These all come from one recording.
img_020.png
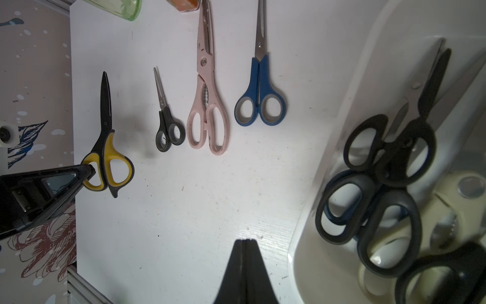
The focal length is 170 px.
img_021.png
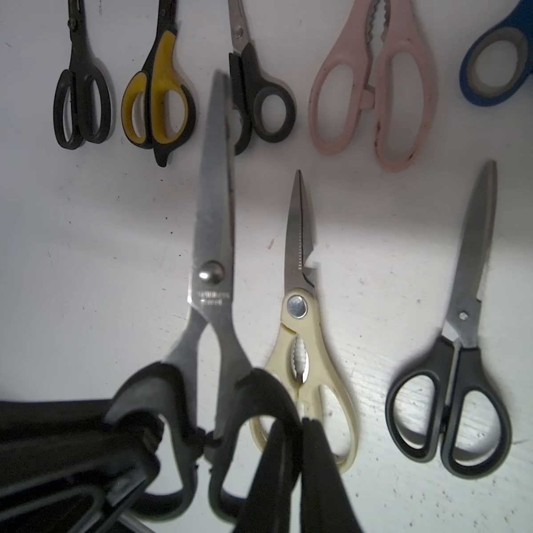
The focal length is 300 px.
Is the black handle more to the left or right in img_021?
right
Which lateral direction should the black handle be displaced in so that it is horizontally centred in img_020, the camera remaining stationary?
left
